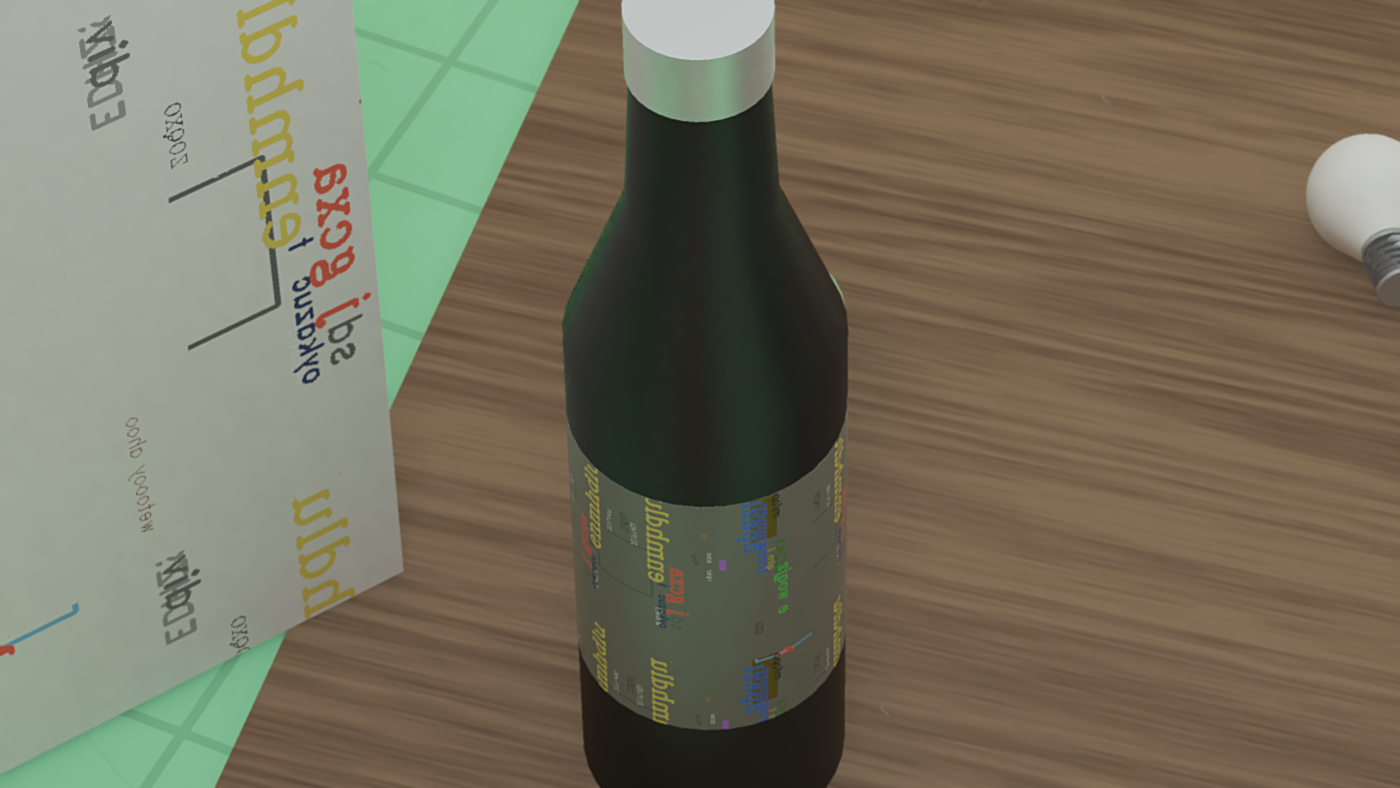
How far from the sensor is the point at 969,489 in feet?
4.083

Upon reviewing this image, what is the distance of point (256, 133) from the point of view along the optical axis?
1100mm

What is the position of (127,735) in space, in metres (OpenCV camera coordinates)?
(-0.132, 0.079, 1.202)

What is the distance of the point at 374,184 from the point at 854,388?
0.460ft

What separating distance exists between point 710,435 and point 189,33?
0.442 ft

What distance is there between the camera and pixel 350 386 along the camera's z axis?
117.3cm

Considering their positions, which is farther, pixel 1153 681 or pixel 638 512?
pixel 1153 681

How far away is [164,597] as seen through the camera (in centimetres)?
118.4

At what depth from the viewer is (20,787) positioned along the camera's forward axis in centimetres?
119.2

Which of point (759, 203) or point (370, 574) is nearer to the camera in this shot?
point (759, 203)

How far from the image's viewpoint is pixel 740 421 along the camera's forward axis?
107.3 cm

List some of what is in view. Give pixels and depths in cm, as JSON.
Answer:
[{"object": "bottle", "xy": [707, 432], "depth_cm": 107.3}]

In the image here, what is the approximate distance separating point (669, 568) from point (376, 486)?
0.118 metres

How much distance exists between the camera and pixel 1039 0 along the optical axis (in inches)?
53.37

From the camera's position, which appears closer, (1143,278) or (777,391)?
(777,391)

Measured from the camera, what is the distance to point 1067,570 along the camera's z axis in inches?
48.32

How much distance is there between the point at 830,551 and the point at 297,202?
0.450ft

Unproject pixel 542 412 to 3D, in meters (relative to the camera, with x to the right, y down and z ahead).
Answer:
(-0.038, 0.004, 1.263)
